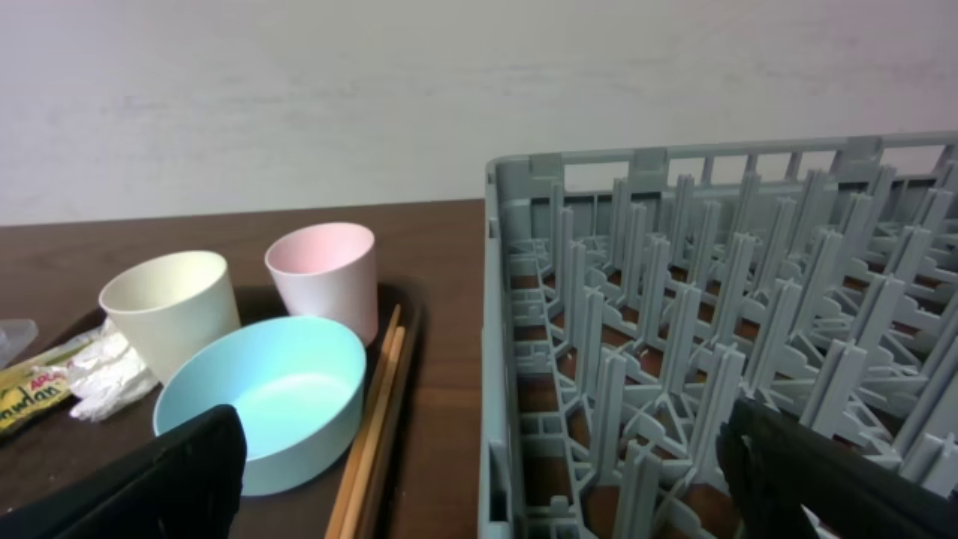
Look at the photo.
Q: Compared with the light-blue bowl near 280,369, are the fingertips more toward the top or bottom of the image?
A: The fingertips are closer to the bottom edge than the light-blue bowl near 280,369.
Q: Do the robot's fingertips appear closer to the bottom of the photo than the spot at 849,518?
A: No.
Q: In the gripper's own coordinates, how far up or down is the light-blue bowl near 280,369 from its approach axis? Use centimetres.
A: The gripper should go 13.2 centimetres down.
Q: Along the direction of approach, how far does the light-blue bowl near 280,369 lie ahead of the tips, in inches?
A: 8.0 inches ahead.
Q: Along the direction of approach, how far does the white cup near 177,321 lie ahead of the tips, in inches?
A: 7.3 inches ahead.
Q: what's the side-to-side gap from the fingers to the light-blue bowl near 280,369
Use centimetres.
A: Around 13.5 centimetres to the left.
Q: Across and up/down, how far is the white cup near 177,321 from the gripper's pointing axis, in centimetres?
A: You'd move 18.6 centimetres to the left and 8.4 centimetres down.
